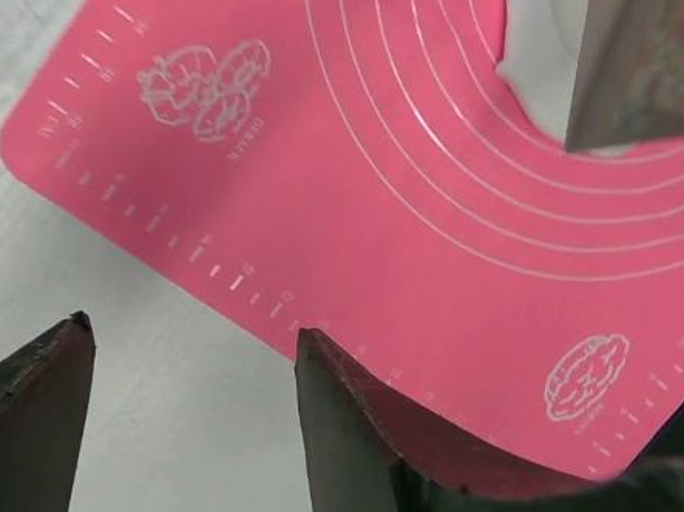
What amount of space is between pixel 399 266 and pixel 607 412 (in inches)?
4.89

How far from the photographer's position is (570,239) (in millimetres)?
291

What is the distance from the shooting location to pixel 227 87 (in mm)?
232

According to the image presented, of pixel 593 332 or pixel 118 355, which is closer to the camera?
pixel 118 355

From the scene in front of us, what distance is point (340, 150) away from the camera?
0.822 ft

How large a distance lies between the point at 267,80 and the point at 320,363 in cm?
14.3

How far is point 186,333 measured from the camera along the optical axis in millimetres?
248

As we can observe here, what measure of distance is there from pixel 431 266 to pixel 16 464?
0.668ft

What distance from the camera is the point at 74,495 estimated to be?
24.9 centimetres

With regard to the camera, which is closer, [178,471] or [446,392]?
[178,471]

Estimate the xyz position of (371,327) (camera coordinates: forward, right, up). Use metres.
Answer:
(0.272, 0.010, -0.029)

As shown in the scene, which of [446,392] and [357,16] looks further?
[446,392]

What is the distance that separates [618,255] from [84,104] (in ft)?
0.727

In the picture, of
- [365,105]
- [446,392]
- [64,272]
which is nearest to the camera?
[64,272]

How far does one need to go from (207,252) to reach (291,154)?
0.154 ft

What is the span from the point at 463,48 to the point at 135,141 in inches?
4.89

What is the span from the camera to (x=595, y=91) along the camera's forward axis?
26.8cm

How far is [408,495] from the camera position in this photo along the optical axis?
6.5 cm

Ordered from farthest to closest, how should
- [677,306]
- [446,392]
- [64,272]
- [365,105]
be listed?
1. [677,306]
2. [446,392]
3. [365,105]
4. [64,272]

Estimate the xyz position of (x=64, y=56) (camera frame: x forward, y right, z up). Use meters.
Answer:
(0.211, -0.093, 0.067)

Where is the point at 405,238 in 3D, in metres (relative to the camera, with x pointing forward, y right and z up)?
(0.267, 0.023, 0.007)

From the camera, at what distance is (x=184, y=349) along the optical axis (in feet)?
0.819

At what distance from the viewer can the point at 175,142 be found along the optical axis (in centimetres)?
23.0
